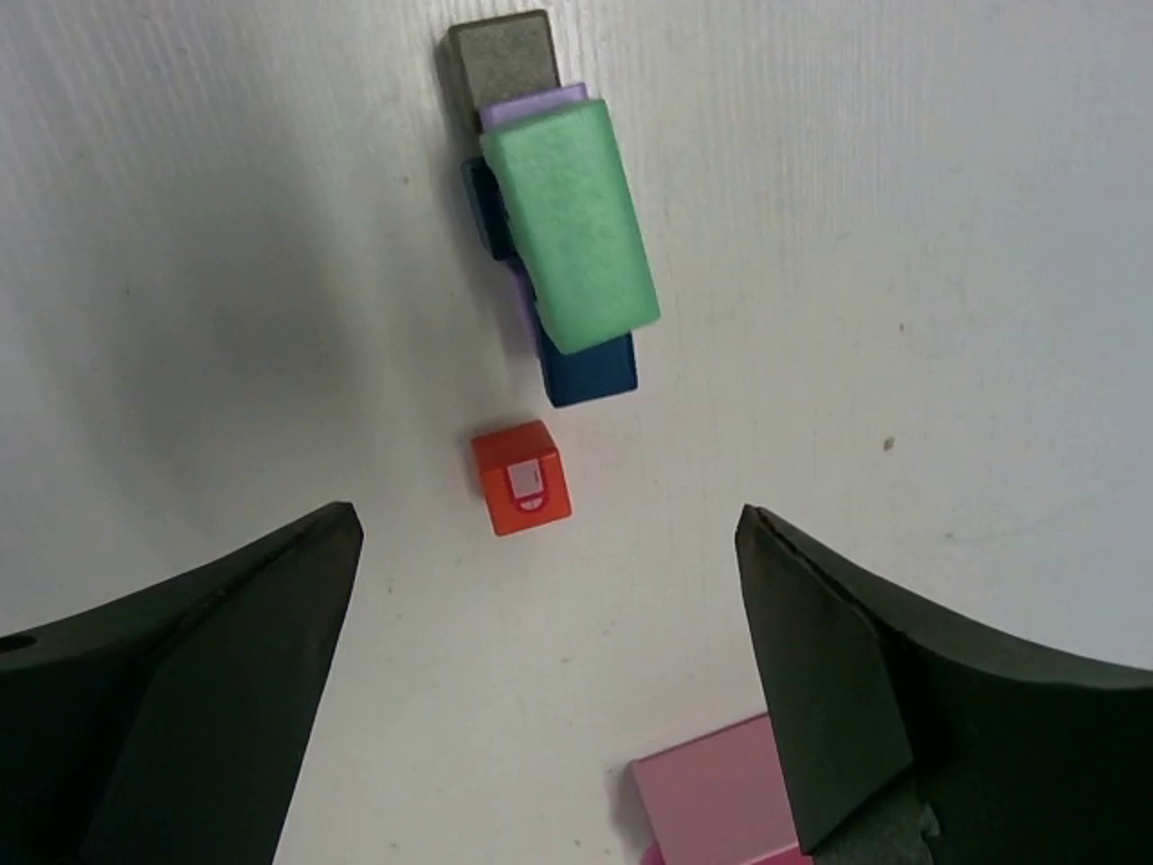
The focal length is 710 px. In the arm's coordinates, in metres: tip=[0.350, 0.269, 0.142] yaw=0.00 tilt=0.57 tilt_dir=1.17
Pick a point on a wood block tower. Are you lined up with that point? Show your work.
Wood block tower: pixel (561, 217)
Spot straight below the gripper: (477, 367)
Offset right in the image ≈ 0.015 m
Offset up in the image ≈ 0.058 m
Image right, in the arm's axes = (cos(yaw), sin(yaw)) = (cos(0.00), sin(0.00)) = (1.000, 0.000)
Image up, in the arm's axes = (-sin(yaw), cos(yaw)) = (0.000, 1.000)
Move = offset right · image right + offset up · image up = 0.015 · (1.000, 0.000) + 0.058 · (0.000, 1.000) = (0.015, 0.058) m
Goal = tip + move = (0.350, 0.269) + (0.015, 0.058) = (0.365, 0.327) m
Length of the move = √(0.015² + 0.058²) = 0.060 m
Lined up (within 0.02 m)? 0.060 ≥ 0.02, so no
